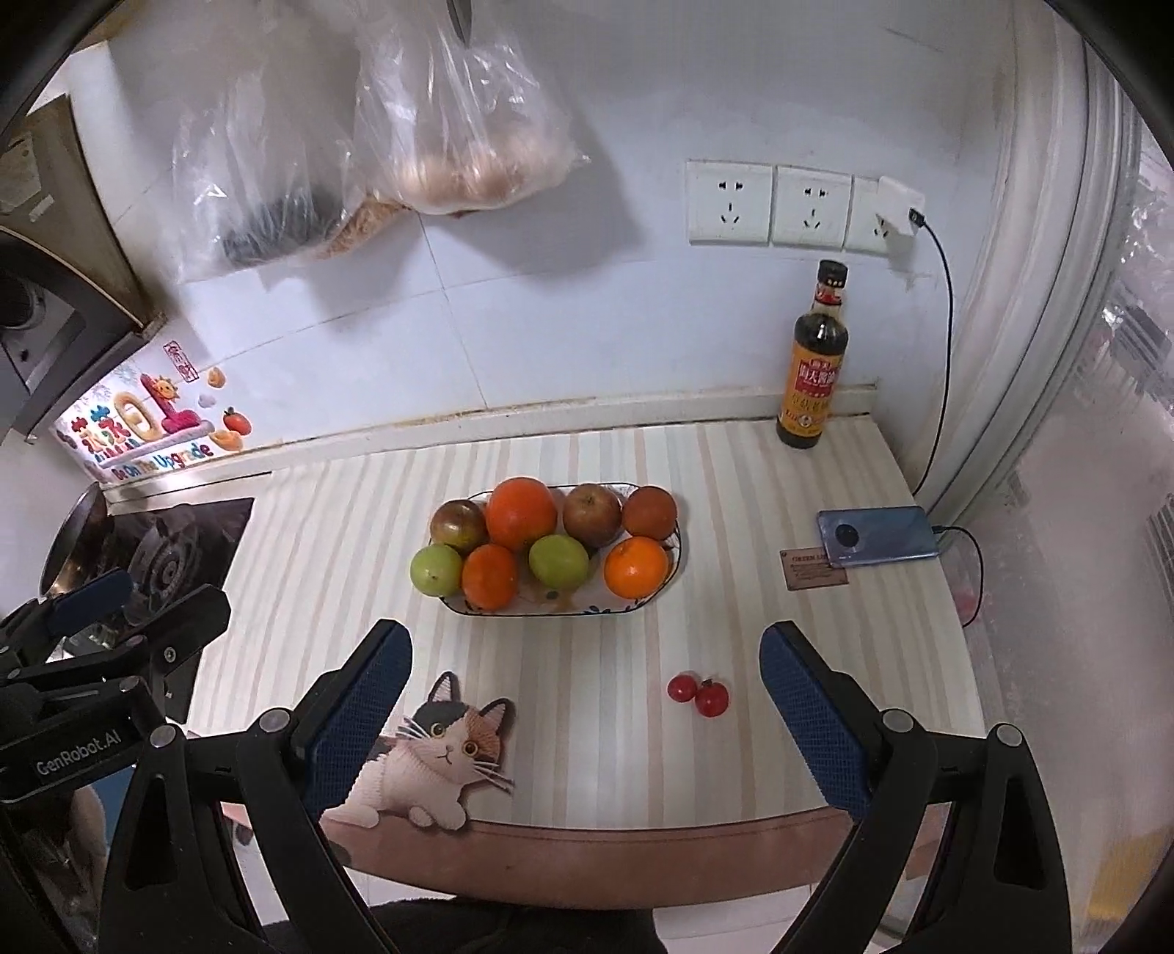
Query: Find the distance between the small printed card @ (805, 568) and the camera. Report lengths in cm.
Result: Around 44.5 centimetres
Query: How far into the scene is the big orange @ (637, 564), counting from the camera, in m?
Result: Around 0.411 metres
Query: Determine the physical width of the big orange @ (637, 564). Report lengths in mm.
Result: Around 63 millimetres
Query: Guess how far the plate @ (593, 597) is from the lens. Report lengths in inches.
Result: Around 17.7 inches
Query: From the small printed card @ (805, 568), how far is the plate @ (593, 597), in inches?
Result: Around 9.1 inches
